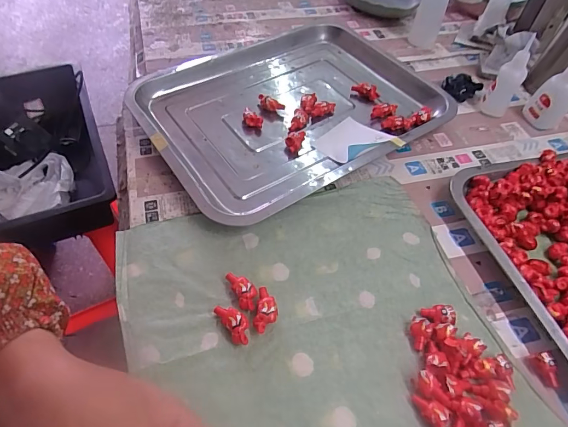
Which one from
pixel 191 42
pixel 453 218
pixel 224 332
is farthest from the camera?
pixel 191 42

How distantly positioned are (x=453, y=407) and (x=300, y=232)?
0.605 ft

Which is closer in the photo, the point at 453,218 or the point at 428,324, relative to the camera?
the point at 428,324

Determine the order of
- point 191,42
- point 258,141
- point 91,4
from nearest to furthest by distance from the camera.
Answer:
point 258,141, point 191,42, point 91,4

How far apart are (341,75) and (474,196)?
248 mm

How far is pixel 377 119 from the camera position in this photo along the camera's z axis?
1.604ft

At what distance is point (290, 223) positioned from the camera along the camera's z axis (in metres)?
0.393

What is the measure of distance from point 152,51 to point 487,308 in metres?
0.536

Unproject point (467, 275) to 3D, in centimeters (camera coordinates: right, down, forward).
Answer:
(16.6, 5.7, 37.7)

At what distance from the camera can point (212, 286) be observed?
0.343 metres

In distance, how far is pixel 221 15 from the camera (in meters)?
0.647

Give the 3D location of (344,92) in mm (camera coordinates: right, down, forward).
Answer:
(79, -162, 528)

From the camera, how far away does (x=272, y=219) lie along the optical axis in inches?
15.41

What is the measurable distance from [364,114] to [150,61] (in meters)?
0.314

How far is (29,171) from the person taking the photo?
2.303 ft

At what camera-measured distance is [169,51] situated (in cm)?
57.0

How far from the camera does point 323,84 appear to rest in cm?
53.5

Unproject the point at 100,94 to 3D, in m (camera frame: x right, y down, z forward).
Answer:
(-0.831, -0.540, 1.690)

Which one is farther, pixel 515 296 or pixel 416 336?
pixel 515 296

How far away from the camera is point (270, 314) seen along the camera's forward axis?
321 mm

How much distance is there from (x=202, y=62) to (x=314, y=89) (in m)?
0.153

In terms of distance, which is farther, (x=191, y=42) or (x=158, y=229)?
(x=191, y=42)

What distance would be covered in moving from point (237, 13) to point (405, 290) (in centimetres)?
53.9
